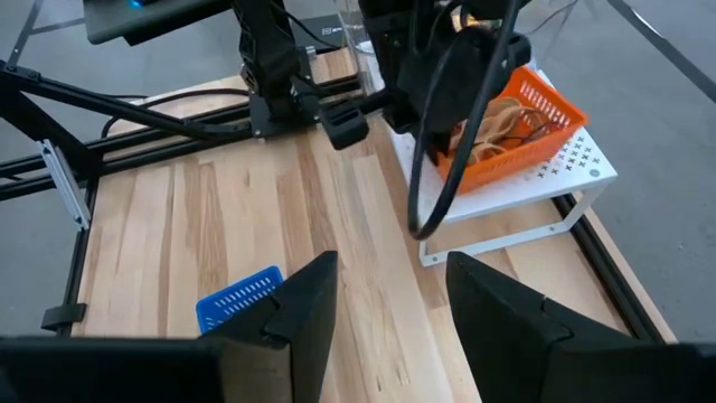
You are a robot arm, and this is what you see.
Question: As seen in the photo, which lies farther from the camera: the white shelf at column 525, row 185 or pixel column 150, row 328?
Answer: pixel column 150, row 328

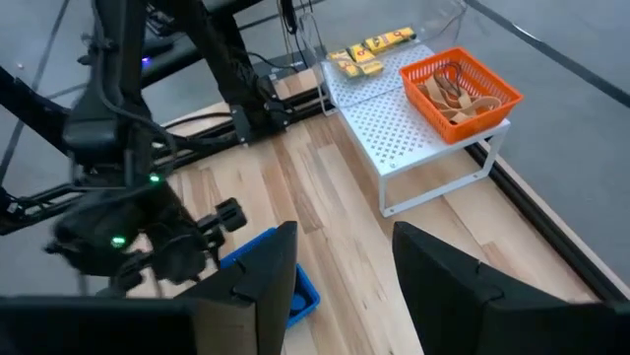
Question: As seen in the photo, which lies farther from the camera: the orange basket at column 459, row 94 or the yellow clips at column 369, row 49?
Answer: yellow clips

